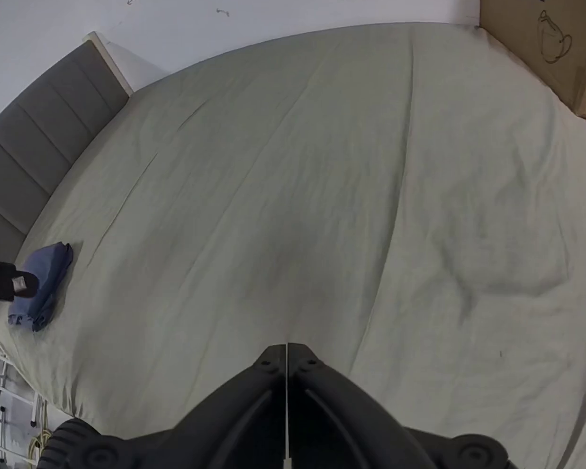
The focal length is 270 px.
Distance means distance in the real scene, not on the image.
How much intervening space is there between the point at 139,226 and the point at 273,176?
9.52 inches

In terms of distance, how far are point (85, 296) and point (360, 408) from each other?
1.541ft

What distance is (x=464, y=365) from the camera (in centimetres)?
19.3

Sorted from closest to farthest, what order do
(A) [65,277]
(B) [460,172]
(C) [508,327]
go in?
(C) [508,327]
(B) [460,172]
(A) [65,277]

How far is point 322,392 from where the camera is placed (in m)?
0.073

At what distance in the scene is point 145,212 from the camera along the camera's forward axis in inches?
16.61

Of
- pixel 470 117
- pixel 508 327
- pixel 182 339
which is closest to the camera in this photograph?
pixel 508 327

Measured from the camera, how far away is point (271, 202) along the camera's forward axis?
0.353 metres

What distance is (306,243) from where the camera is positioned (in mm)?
305

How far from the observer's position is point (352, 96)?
0.454m

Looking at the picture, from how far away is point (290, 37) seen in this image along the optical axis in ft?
2.566

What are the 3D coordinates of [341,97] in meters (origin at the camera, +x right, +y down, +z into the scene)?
(0.092, -0.256, 0.459)

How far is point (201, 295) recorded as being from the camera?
30.2 centimetres

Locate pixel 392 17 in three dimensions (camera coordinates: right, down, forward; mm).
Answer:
(358, -760, 703)

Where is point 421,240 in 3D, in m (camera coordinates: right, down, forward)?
(0.139, 0.006, 0.270)

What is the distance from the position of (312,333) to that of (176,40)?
1.173 m

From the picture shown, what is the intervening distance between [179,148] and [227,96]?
19.6cm

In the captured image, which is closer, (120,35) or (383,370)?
(383,370)

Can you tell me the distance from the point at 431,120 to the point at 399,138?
0.075m

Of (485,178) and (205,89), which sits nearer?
(485,178)

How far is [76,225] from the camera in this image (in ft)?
1.590

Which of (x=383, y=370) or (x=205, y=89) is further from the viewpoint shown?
(x=205, y=89)

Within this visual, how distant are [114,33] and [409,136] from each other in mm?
1265
